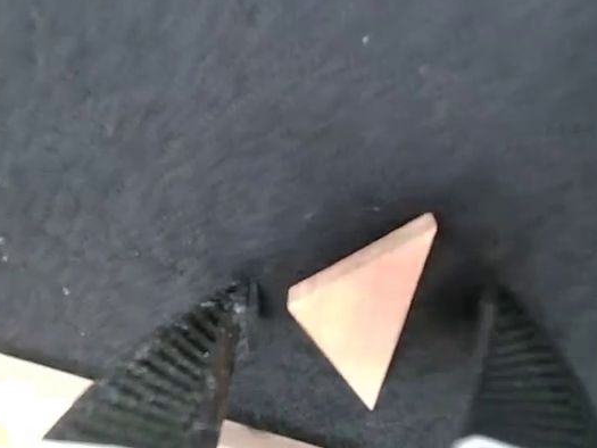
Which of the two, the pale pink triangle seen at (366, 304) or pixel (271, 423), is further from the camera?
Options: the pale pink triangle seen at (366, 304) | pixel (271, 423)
pixel (271, 423)
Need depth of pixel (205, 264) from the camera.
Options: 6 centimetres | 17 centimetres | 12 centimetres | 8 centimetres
12 centimetres
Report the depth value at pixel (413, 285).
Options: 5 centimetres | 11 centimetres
11 centimetres
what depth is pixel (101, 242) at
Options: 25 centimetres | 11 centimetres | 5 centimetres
11 centimetres
